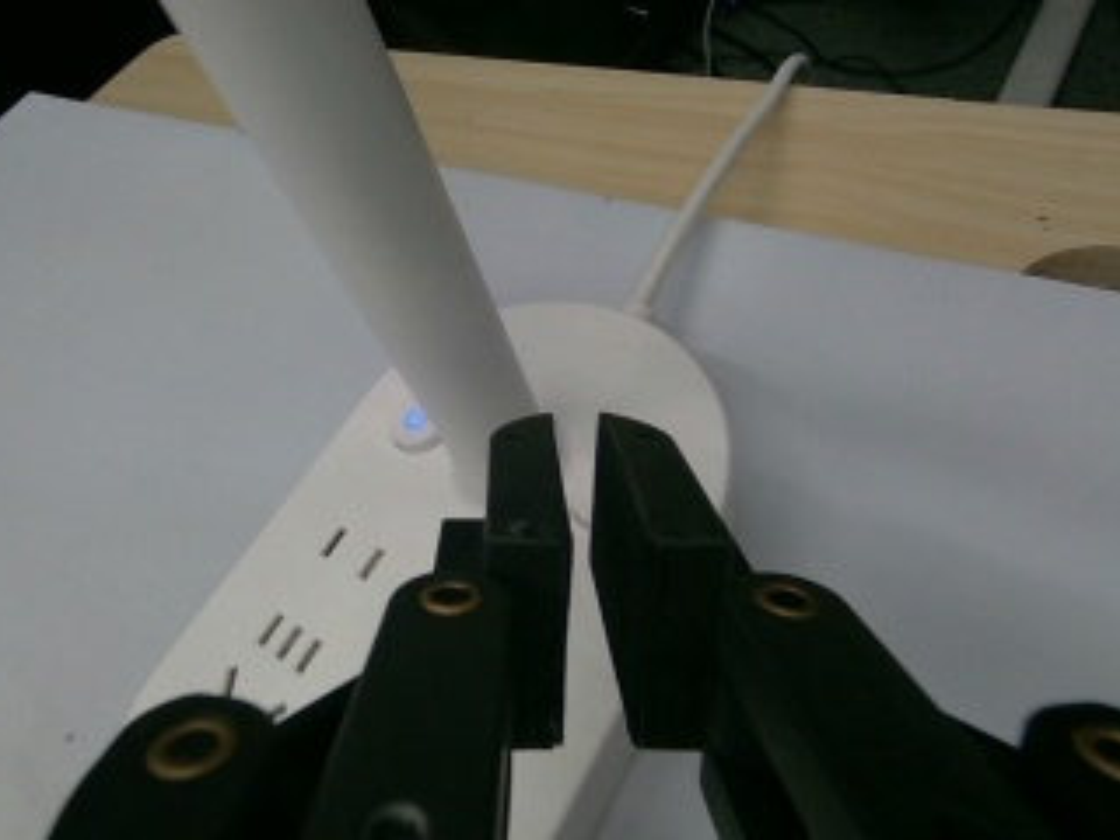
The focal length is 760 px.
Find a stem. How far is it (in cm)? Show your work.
Pixel: (358, 211)
Opposite edges: (319, 246), (438, 173)
Size in pixels = √((438 - 319)² + (246 - 173)²) = 140 px
Actual size ≈ 2.1 cm
Depth = focal length × actual size / size in pixels = 760 × 2.1 / 140 = 11.4 cm
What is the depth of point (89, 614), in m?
0.23
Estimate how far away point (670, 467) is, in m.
0.09
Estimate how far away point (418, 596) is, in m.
0.07
